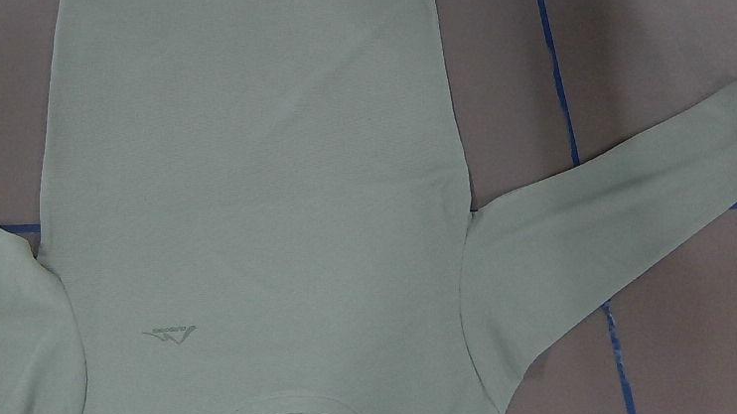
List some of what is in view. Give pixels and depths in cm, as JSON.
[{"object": "olive green long-sleeve shirt", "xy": [251, 252], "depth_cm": 81.0}]
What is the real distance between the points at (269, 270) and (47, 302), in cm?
25.3
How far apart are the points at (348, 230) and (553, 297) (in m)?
0.25
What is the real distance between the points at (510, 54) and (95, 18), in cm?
57.5
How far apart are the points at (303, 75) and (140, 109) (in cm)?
21.6
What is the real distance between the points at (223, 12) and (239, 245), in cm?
33.5
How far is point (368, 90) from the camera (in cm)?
90.2
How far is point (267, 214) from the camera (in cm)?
83.8
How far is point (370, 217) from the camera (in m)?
0.83
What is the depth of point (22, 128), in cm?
87.5
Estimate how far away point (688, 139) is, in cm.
90.0
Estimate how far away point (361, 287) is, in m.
0.79
